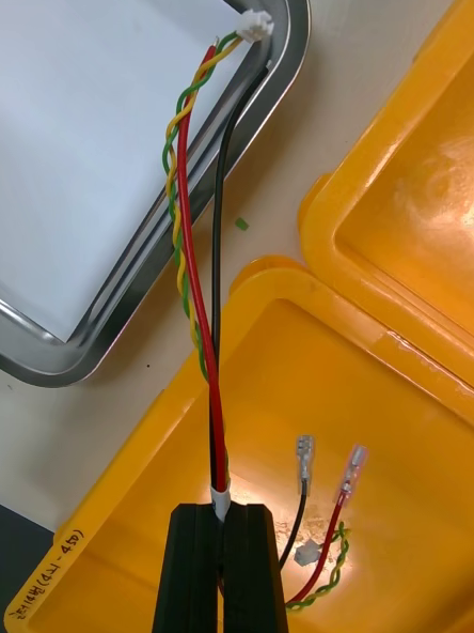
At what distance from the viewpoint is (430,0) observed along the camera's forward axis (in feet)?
0.687

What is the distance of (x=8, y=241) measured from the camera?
9.76 inches

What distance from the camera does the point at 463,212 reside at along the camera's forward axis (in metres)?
0.244

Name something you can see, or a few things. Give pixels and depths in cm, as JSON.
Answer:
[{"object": "yellow bin", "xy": [340, 398], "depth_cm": 28.4}, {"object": "shiny rectangular metal tray", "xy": [291, 19], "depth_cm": 18.6}]

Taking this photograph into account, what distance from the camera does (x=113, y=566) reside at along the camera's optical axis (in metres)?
0.331

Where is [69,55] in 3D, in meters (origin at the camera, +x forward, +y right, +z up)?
(0.215, -0.088, 0.137)

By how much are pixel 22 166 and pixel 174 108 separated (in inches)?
3.65

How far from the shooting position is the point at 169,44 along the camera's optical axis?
21.4 centimetres

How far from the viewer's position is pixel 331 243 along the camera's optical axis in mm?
184

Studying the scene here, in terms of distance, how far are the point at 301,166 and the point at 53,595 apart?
32.7 centimetres

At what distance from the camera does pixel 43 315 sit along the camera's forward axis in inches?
10.39

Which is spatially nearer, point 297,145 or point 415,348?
point 415,348

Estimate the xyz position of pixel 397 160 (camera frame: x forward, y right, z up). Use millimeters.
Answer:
(235, 89, 86)

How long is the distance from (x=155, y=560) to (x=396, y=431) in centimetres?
21.4

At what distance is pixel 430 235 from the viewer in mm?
249

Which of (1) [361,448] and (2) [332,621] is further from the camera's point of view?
(2) [332,621]

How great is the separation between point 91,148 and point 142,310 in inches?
3.92

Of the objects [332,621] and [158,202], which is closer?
[158,202]
